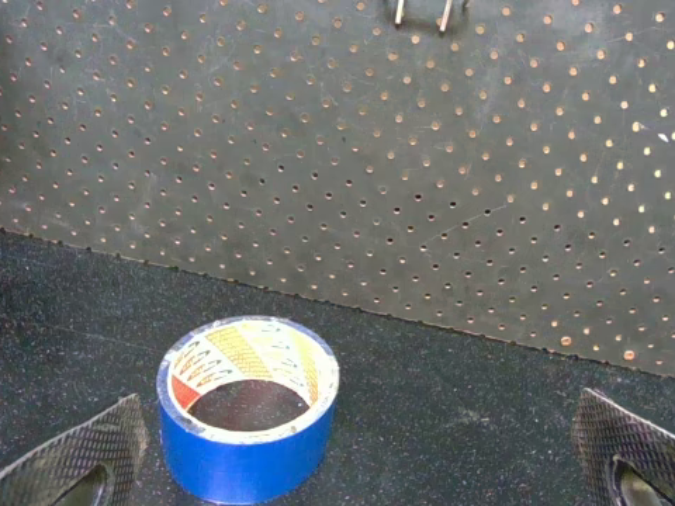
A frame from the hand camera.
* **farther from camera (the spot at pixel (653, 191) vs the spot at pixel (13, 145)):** The spot at pixel (13, 145)
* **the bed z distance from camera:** Bed not found
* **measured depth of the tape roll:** 0.281 m
